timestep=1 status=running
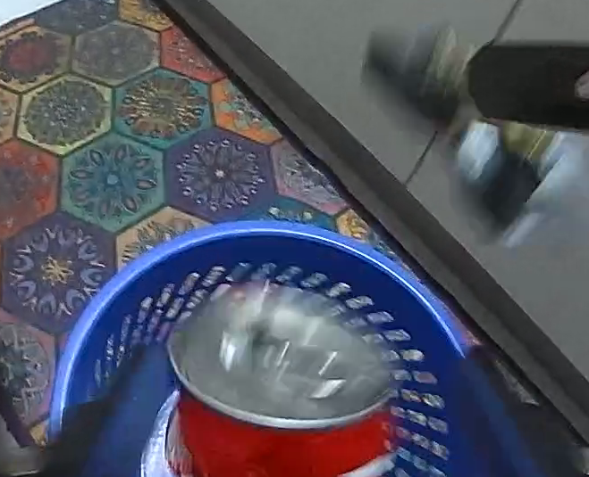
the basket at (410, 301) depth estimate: 30.8 cm
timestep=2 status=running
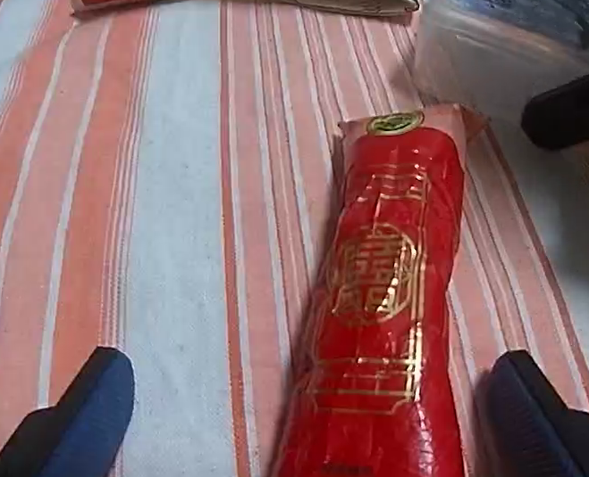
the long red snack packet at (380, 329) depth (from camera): 10.4 cm
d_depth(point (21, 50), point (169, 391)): 7.8 cm
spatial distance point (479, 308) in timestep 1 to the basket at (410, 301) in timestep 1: 29.3 cm
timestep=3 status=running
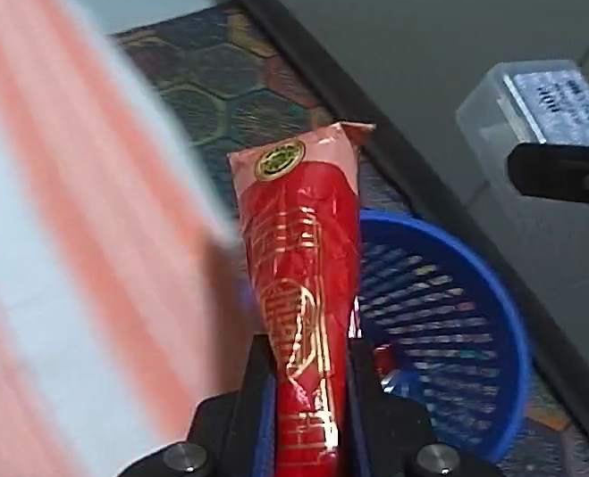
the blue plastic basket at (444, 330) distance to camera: 54.1 cm
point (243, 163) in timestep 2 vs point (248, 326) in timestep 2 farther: Point (243, 163) in timestep 2
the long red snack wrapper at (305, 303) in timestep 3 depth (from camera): 11.4 cm
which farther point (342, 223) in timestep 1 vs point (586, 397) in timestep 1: Point (342, 223) in timestep 1
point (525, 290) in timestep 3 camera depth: 66.5 cm
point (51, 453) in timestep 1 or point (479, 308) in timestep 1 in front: Point (51, 453) in timestep 1
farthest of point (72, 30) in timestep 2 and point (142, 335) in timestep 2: Point (72, 30) in timestep 2
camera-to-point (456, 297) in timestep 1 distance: 58.9 cm
